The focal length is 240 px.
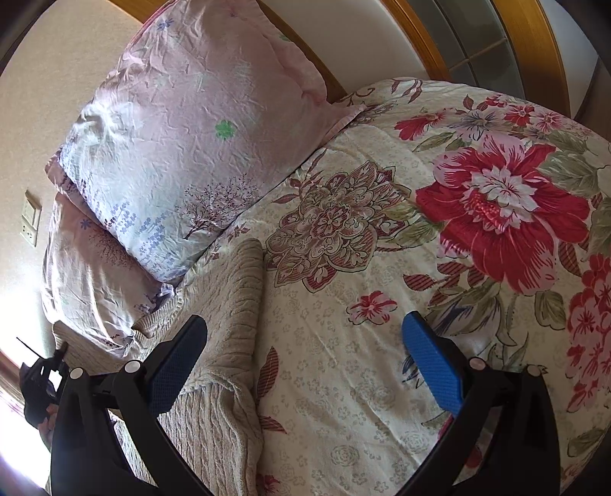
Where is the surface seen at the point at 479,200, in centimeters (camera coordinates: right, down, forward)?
(10.9, -3.0, 11.5)

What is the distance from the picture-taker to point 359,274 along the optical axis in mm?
149

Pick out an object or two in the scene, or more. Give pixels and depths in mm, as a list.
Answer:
- floral bedspread [382, 343]: 109 mm

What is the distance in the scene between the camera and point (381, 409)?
0.09 m

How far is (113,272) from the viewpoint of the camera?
32.2 cm

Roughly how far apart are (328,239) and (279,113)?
17.5cm

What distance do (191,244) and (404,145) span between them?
0.32 meters

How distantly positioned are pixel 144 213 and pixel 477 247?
36.7 centimetres

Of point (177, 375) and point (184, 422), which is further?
point (184, 422)

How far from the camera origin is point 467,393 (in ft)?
0.16

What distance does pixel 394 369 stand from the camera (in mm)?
96

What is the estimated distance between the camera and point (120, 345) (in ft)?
1.30

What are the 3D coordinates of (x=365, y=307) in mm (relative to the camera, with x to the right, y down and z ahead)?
(35, 34, 130)

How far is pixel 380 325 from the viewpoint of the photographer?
11.6cm

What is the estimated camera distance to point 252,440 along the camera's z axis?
0.341ft

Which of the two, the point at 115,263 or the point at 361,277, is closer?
the point at 361,277

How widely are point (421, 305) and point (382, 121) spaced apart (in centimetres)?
22.9
